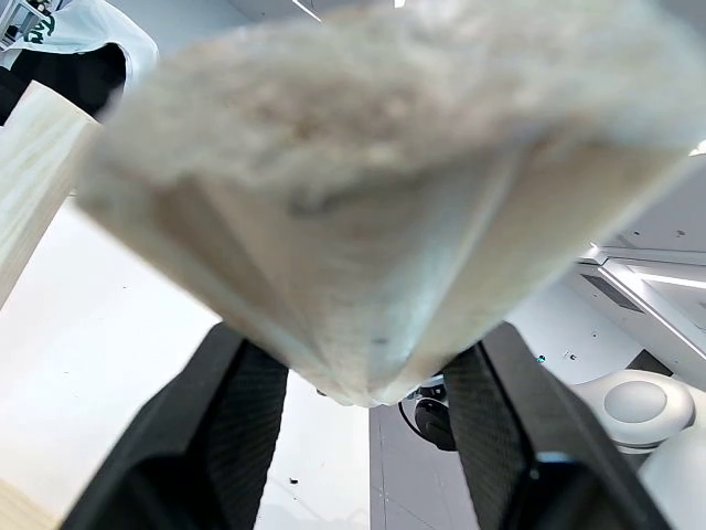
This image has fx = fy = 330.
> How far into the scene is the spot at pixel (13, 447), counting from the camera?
9.4 in
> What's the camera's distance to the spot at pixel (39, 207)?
7.1 in
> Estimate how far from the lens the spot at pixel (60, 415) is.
11.0 in
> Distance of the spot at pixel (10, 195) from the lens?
6.8 in
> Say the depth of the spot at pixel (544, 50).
1.7 in
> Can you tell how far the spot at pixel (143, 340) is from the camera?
16.5 in
